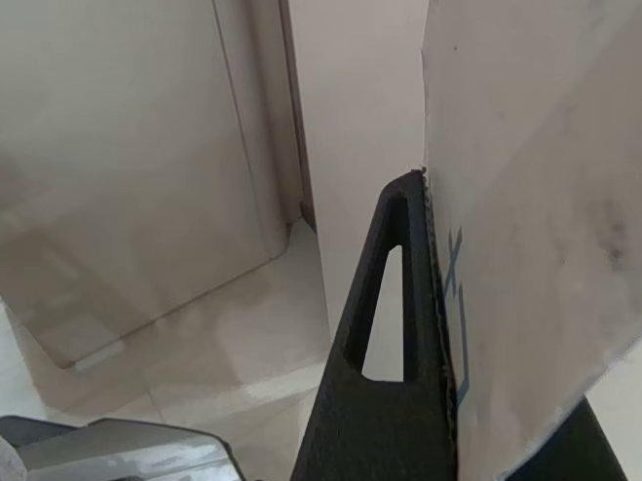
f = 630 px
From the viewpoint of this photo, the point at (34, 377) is 108.7 cm away.
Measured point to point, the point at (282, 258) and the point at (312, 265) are 5.9 cm apart.
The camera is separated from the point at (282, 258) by 115.3 cm.
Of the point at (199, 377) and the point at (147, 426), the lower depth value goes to the point at (147, 426).
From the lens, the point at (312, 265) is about 113.8 cm away.
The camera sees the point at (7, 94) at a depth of 72.9 cm.
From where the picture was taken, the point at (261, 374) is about 102.5 cm away.
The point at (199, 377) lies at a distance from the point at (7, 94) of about 52.2 cm.
